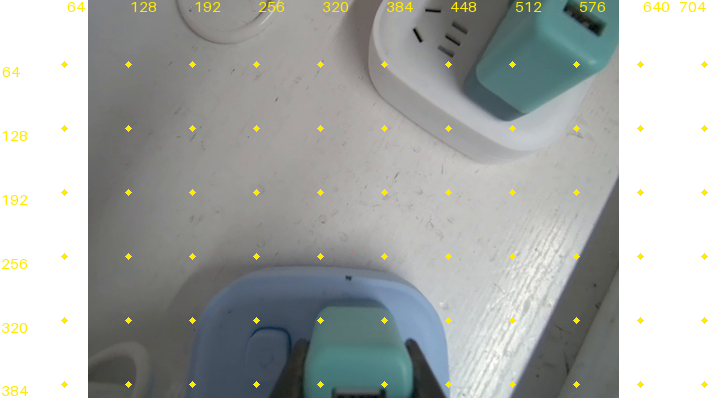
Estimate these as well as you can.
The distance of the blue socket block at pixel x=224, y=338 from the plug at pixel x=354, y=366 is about three inches.
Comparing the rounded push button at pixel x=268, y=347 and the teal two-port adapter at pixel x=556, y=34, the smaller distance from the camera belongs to the teal two-port adapter.
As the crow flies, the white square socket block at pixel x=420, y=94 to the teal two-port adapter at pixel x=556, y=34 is two inches.
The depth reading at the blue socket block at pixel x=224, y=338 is five inches.
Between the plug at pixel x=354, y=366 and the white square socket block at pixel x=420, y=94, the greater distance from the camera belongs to the white square socket block.
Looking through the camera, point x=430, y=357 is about five inches away.
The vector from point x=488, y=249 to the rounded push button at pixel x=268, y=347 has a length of four inches.
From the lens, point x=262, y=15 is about six inches away.
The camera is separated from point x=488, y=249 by six inches.
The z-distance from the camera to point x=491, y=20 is five inches.
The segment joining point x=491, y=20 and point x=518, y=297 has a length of five inches.
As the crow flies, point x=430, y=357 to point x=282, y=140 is four inches.
